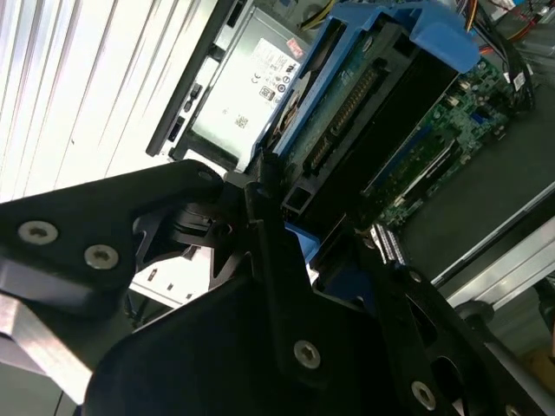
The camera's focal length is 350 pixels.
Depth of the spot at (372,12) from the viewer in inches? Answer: 4.5 inches
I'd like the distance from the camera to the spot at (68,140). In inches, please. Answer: 19.8 inches
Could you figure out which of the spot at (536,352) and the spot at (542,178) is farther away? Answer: the spot at (536,352)
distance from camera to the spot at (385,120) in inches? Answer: 4.4 inches
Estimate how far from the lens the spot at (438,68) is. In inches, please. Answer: 4.0 inches
